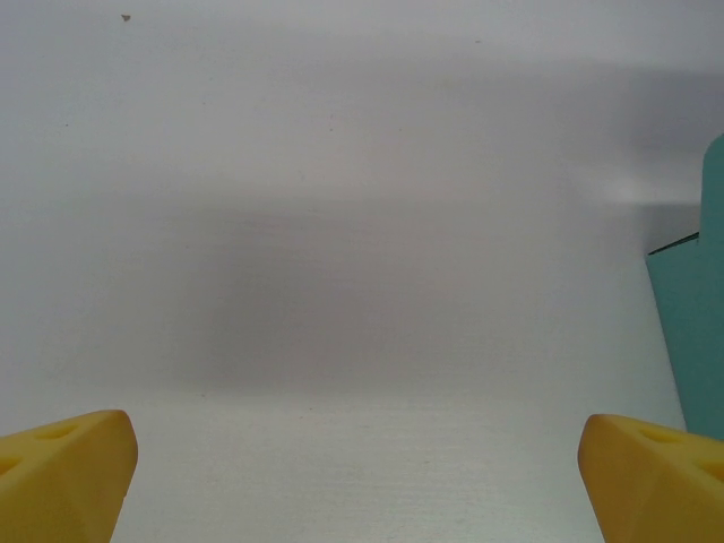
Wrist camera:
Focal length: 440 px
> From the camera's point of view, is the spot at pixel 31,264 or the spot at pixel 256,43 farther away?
The spot at pixel 256,43.
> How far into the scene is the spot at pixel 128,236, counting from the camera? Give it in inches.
7.6 inches.
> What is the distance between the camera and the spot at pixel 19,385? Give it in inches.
6.8 inches.
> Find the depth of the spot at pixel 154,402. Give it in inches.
7.0 inches.
